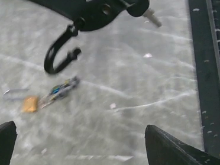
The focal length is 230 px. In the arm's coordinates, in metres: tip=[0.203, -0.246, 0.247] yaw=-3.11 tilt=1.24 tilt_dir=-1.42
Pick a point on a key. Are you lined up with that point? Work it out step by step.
Key: pixel (59, 89)
Going straight down, the gripper lands at: (132, 162)
Error right in the image ~ -0.118 m
Error up in the image ~ 0.123 m
Image right, in the arm's axes = (cos(yaw), sin(yaw)) = (cos(-3.11), sin(-3.11)) = (-1.000, -0.032)
Image up, in the arm's axes = (-sin(yaw), cos(yaw)) = (0.032, -1.000)
Move = error right * image right + error up * image up = -0.118 * (-1.000, -0.032) + 0.123 * (0.032, -1.000) = (0.122, -0.119) m
New position = tip + move = (0.203, -0.246) + (0.122, -0.119) = (0.325, -0.365) m
Distance to move = sqrt(0.122**2 + (-0.119)**2) = 0.170 m
Lined up (within 0.02 m)? 0.170 >= 0.02, so no
